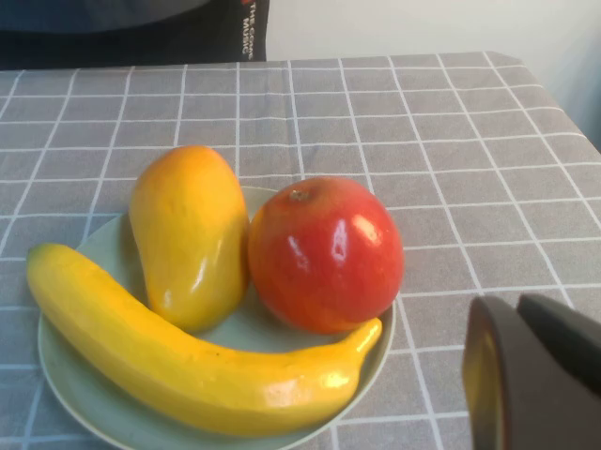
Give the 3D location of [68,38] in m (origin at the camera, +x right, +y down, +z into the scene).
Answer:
(-0.200, -0.172, 0.499)

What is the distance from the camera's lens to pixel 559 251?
0.371m

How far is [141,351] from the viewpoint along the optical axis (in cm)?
25.4

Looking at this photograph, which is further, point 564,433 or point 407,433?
point 407,433

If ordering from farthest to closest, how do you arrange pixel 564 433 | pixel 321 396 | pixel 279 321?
pixel 279 321
pixel 321 396
pixel 564 433

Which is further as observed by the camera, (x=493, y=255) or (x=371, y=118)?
(x=371, y=118)

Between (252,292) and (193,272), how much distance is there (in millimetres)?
52

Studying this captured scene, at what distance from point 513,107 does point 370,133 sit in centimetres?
13.7

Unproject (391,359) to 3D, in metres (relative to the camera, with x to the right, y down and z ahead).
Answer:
(0.049, 0.066, 0.306)

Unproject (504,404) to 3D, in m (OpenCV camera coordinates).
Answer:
(0.028, 0.023, 0.077)

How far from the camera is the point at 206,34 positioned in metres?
0.529

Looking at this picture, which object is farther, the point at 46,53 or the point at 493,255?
the point at 46,53

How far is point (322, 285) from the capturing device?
0.261 meters

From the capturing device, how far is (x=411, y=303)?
0.334 meters

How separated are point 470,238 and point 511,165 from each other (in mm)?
96

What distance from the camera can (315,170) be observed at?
0.425 m

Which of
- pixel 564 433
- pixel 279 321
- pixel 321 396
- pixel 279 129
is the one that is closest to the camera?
pixel 564 433

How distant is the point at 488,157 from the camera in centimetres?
44.5

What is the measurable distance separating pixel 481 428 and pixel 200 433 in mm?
187

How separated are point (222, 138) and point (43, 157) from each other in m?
0.131

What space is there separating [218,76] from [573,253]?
1.086 feet

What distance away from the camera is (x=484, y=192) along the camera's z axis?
1.354 ft

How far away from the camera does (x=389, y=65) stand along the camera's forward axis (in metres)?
0.549
